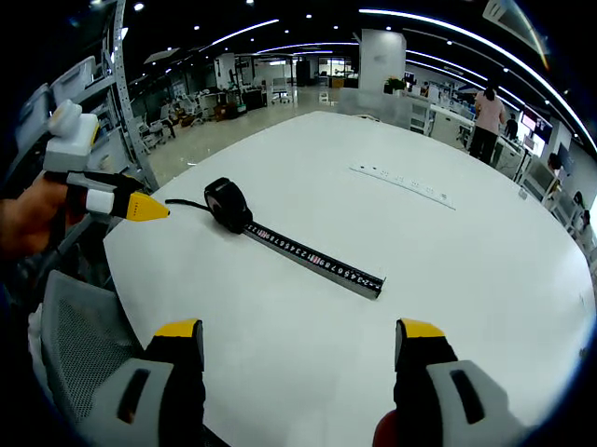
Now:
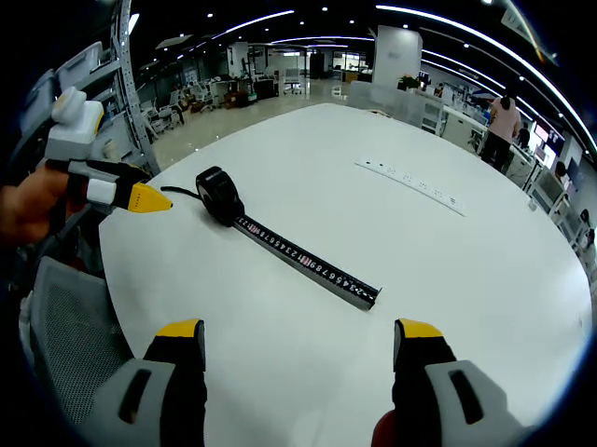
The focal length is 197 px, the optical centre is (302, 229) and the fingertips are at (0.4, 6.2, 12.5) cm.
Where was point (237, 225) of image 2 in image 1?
[246, 232]
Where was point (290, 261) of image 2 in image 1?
[301, 260]
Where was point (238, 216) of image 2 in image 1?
[247, 223]
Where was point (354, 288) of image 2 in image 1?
[361, 279]
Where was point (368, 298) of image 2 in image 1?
[374, 287]
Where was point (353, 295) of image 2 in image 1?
[360, 286]
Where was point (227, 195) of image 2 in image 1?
[236, 204]
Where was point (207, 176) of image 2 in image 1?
[216, 187]
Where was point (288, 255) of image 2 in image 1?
[298, 255]
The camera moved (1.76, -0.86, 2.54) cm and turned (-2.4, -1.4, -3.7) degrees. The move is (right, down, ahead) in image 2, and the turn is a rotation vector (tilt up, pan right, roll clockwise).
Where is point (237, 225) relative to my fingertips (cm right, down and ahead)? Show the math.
Same point in image 1: (246, 232)
Lens distortion: too large to triangulate
Depth ≈ 30.6 cm
Right of the camera ≈ -10.5 cm
Down from the camera ≈ -0.6 cm
Offset = (right, down, depth) - fingertips = (-10.5, -0.6, 30.6) - (0.4, 6.2, 12.5) = (-10.9, -6.8, 18.1) cm
Between the fingers? no
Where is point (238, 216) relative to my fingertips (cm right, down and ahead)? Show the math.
Same point in image 1: (247, 223)
Lens distortion: small
Without the rotation = (247, 223) rotated by (2.4, 1.4, 3.7) degrees = (253, 211)
Disparity in x = 253 - 238 = 15 px
Pixels from centre = 253 - 302 = -49 px
Depth = (focal length · move right - pixels from centre · move ahead) / disparity = (197 · 1.76 - (-49) · 2.54) / 15 = (346.72 - (-124.46)) / 15 = 471.18 / 15 = 31.4 cm
Right of the camera ≈ -10.7 cm
Down from the camera ≈ -2.2 cm
Offset = (right, down, depth) - fingertips = (-10.7, -2.2, 31.4) - (0.4, 6.2, 12.5) = (-11.1, -8.4, 18.9) cm
Between the fingers? no
